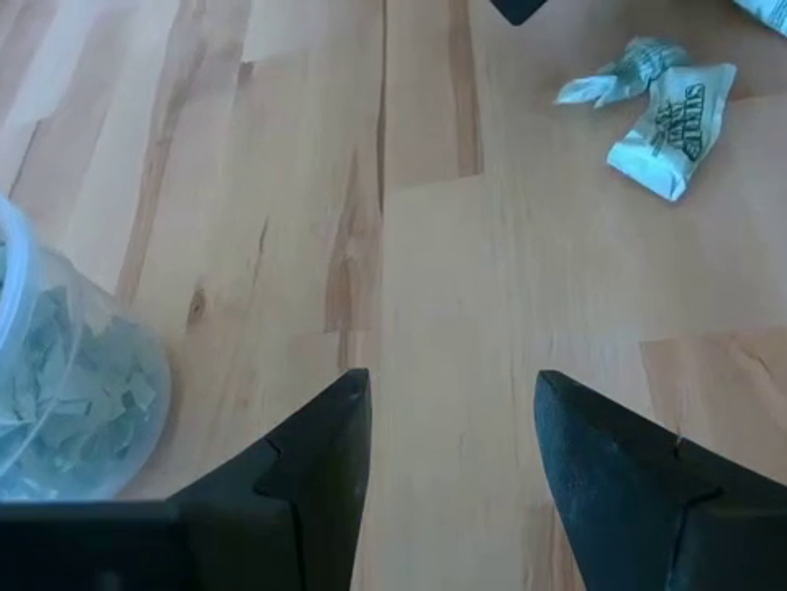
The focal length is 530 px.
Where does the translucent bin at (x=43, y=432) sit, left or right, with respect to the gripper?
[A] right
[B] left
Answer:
B
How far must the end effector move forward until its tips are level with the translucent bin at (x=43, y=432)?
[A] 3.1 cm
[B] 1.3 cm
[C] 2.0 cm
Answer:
A
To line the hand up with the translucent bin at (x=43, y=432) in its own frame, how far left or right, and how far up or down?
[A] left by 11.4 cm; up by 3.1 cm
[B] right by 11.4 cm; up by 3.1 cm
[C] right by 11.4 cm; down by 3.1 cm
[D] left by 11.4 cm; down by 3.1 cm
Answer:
D
